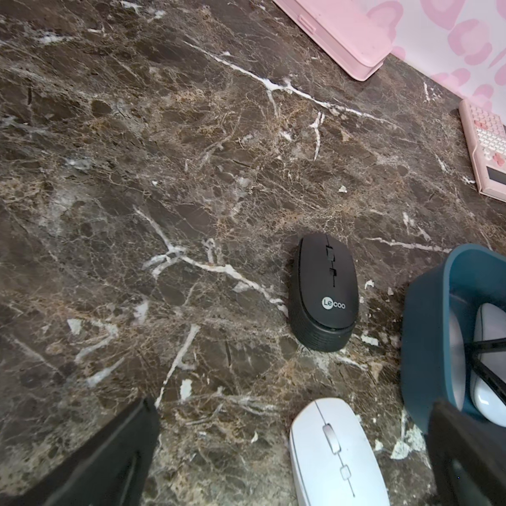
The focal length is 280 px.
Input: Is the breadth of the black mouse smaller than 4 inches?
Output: yes
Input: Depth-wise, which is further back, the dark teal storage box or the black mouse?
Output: the dark teal storage box
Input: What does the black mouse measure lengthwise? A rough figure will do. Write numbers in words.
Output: four inches
